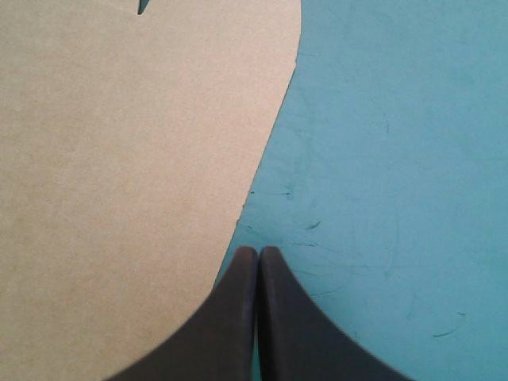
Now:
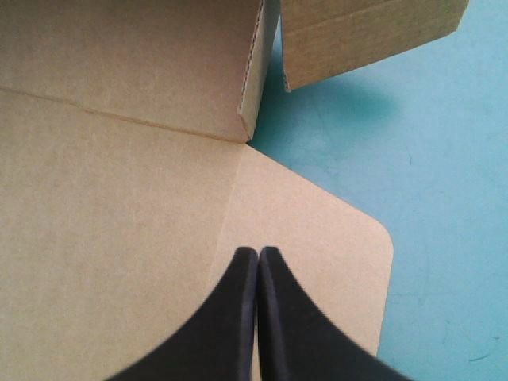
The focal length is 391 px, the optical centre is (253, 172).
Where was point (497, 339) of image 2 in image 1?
[463, 315]
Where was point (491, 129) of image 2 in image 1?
[472, 100]
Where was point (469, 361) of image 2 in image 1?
[433, 337]
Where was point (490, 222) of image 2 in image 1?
[464, 196]
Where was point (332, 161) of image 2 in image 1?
[306, 124]
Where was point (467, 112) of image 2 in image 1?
[449, 80]
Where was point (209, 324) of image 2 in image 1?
on the gripper
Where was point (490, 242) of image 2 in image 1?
[462, 216]
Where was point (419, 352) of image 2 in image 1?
[382, 326]
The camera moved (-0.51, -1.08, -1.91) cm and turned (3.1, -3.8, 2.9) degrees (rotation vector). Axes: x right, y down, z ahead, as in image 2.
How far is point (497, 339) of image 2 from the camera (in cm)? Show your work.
Match in image 1: (463, 315)
Lens distortion: small
Corrected for the turn = (463, 315) rotated by (-3.1, 3.8, -2.9) degrees = (511, 334)
Disparity in x = 511 - 497 = 14 px
Pixels from centre = 511 - 253 = 258 px
Depth = (focal length * move right - pixels from centre * move ahead) / disparity = (391 * (-0.51) - 258 * (-1.91)) / 14 = (-199.41 - (-492.78)) / 14 = 293.37 / 14 = 21.0 cm
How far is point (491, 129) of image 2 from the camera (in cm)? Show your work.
Match in image 1: (472, 100)
Lens distortion: small
Corrected for the turn = (472, 100) rotated by (-3.1, 3.8, -2.9) degrees = (502, 107)
Disparity in y = 107 - 129 = -22 px
Pixels from centre = 107 - 172 = -65 px
Depth = (focal length * move down - pixels from centre * move ahead) / disparity = (391 * (-1.08) - (-65) * (-1.91)) / (-22) = (-422.28 - 124.15) / (-22) = -546.43 / (-22) = 24.8 cm
